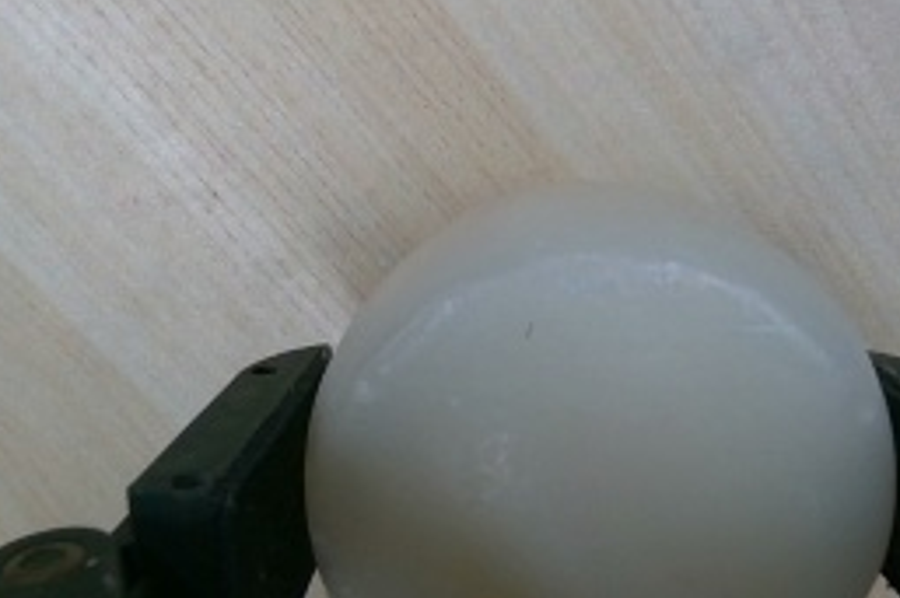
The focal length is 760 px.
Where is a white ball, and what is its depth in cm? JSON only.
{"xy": [600, 456], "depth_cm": 7.5}
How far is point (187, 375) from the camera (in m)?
0.132
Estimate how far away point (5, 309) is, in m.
0.129
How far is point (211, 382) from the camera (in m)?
0.133
